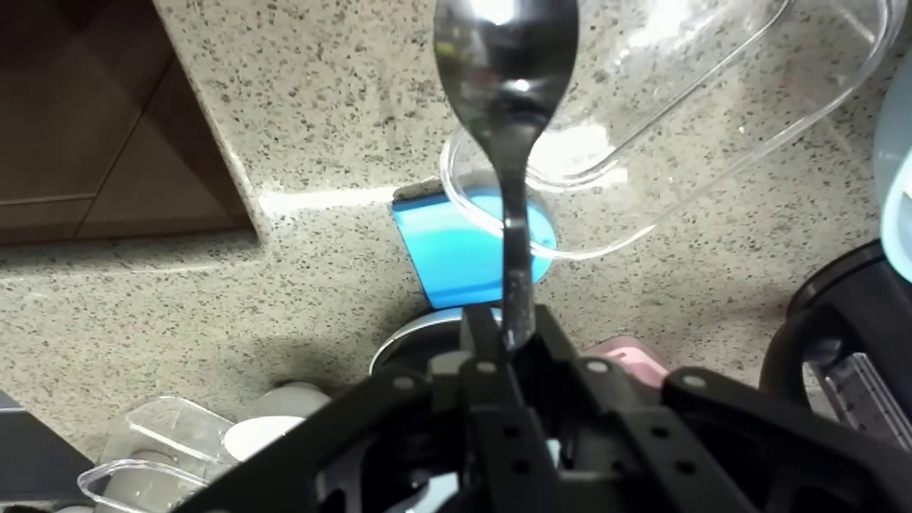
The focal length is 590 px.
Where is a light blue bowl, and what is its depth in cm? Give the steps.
Pixel: (893, 151)
Edges: (894, 77), (894, 268)
Span in pixels = 268 − 77 = 191 px
Actual span ≈ 9.1 cm
Distance = focal length × actual span ÷ span in pixels = 590 × 9.1 ÷ 191 = 28.1 cm
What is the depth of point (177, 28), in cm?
30.8
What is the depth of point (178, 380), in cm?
58.3
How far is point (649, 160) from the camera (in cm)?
36.4
